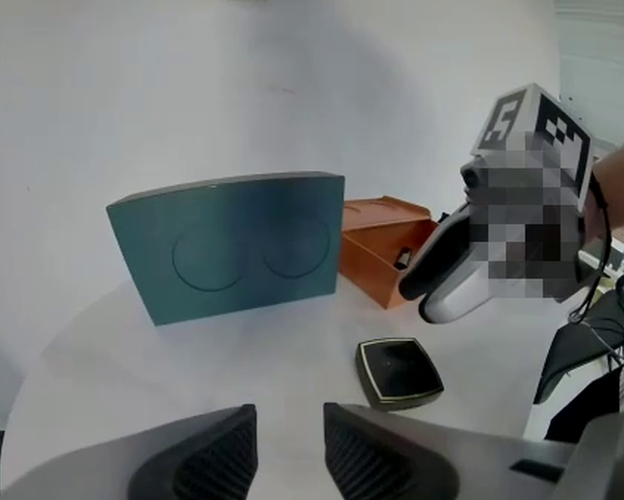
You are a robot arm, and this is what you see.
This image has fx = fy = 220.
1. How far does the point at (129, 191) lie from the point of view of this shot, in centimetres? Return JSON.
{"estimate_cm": 38.1}
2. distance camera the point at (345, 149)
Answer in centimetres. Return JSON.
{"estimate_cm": 55.9}
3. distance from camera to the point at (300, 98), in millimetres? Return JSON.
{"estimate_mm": 469}
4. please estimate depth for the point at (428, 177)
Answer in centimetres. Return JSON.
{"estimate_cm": 70.6}
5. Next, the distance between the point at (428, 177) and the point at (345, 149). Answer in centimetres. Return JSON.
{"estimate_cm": 32.7}
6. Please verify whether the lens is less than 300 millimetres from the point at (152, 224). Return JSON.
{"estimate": true}
